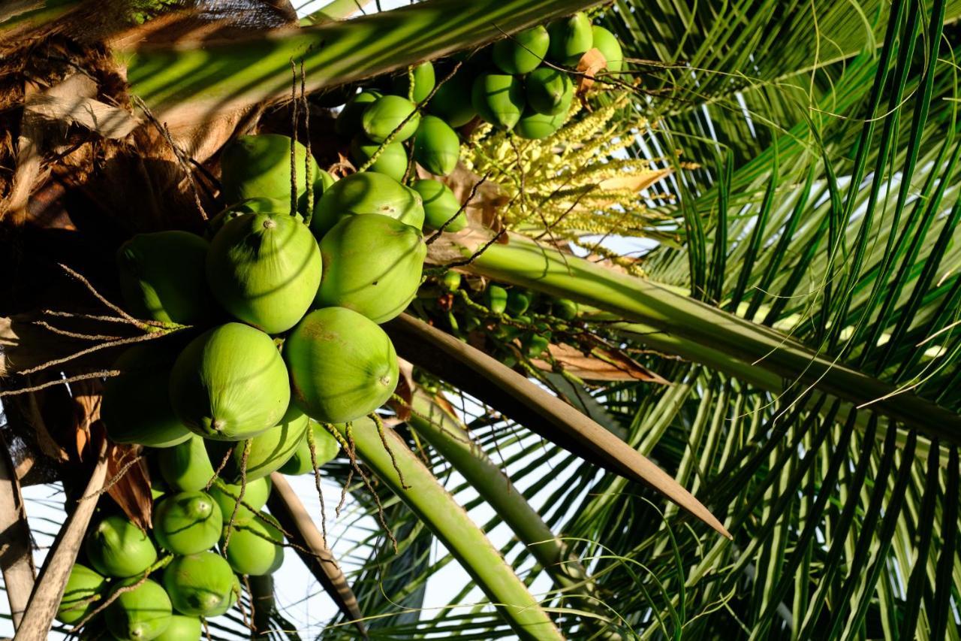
Prompt: Is the green coconut at pixel (264,270) less than 4 m out from the lens?
Response: yes

Prompt: Distance, the coconut stalk at pixel (534,409) to the green coconut at pixel (264,270)? I need it in metres.
Response: It comes to 0.59 m.

Prompt: Could you check which is nearer to the camera, the point at (372,46) or the cluster of green coconuts at pixel (470,95)?
Response: The point at (372,46) is closer.

Prompt: What's the spatial distance between the point at (536,149) and the cluster of green coconuts at pixel (470,95)? I need it in metres.
Response: roughly 0.37 m

Prompt: Quick check: how far is the point at (19,104) from the point at (372,46)? I need it in metres.
Response: Around 0.64 m, point to point.

